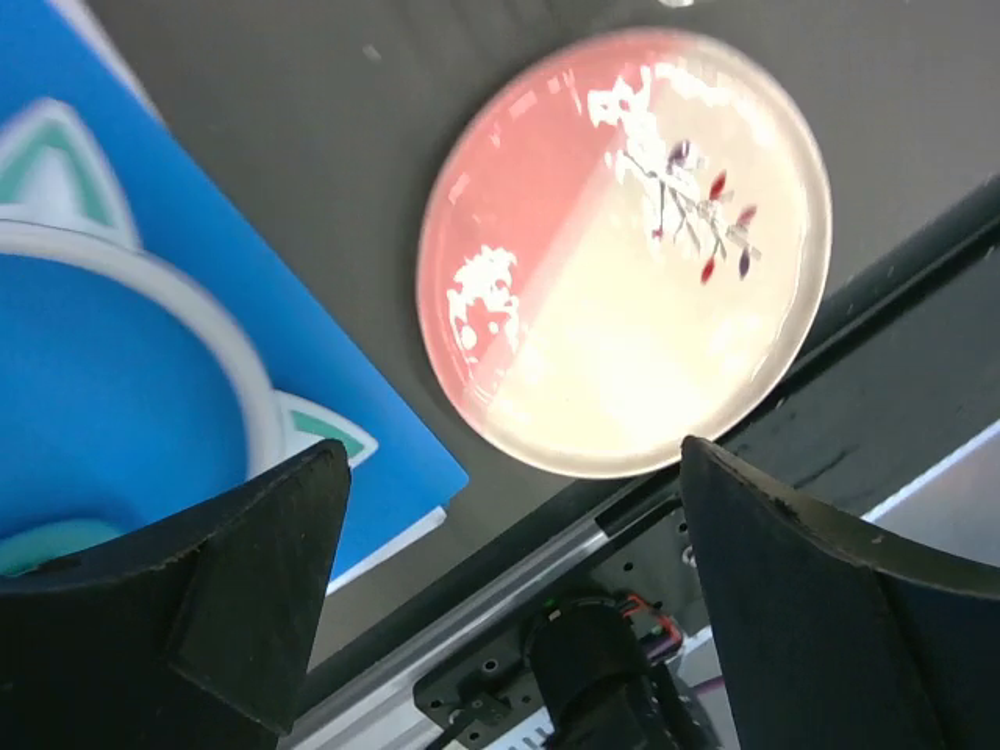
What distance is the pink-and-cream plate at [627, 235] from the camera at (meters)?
0.286 m.

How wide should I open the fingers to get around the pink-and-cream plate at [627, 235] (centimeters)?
20.9 cm.

